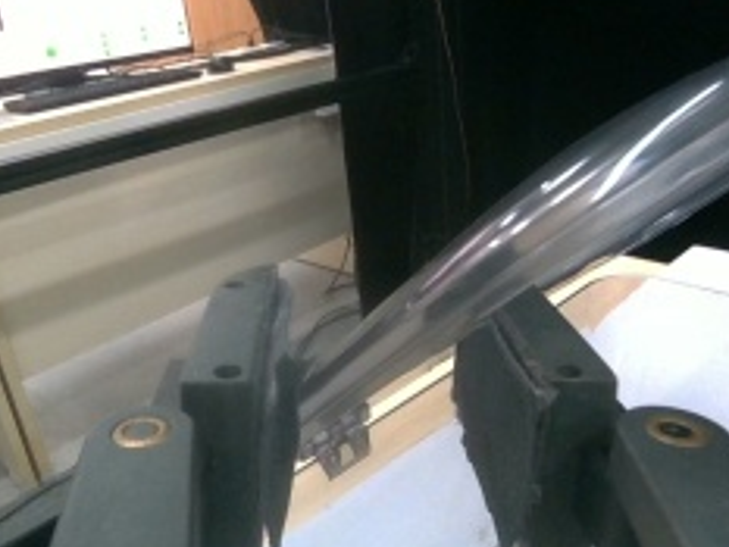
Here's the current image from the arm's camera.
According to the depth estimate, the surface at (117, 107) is 1.28 m from the camera.
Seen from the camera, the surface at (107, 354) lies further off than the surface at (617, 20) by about 0.58 m.
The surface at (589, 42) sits 1.30 m from the camera.
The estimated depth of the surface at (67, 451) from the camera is 1.47 m.
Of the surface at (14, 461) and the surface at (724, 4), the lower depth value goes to the surface at (724, 4).
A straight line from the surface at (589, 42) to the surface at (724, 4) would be 0.23 m long.
